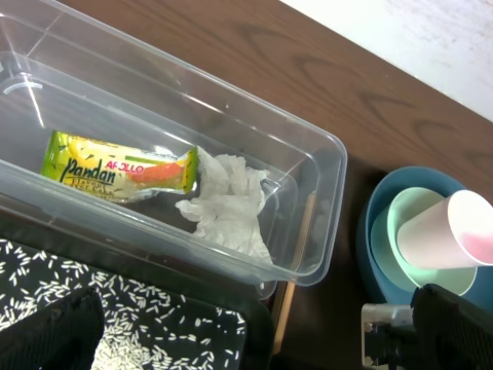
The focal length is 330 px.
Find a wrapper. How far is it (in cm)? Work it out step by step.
Pixel: (115, 170)
Endpoints: (43, 161), (194, 180)
Size in pixels = √((194 − 43)² + (180 − 161)²) = 152 px
Real size ≈ 12.6 cm
Depth = focal length × real size / size in pixels = 330 × 12.6 / 152 = 27.4 cm
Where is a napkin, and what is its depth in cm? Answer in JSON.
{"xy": [228, 207], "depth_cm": 29.1}
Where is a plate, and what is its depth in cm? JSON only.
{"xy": [377, 231], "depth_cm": 34.8}
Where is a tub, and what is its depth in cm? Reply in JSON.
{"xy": [320, 154], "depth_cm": 30.0}
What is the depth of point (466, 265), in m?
0.315
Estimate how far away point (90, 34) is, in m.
0.262
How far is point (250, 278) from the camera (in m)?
0.290
